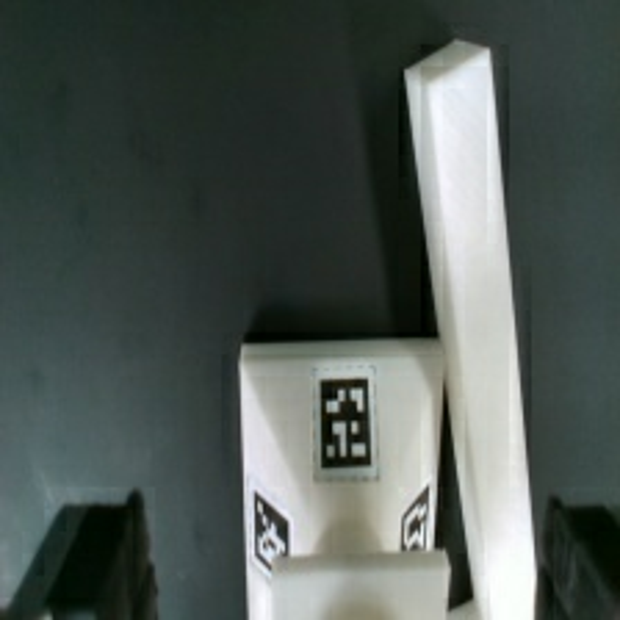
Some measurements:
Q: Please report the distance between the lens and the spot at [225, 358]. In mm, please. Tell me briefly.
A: Depth: 186 millimetres.
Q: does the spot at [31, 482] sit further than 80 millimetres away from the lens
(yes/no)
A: Yes
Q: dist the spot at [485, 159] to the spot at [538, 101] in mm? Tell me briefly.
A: About 47 millimetres, straight-line.
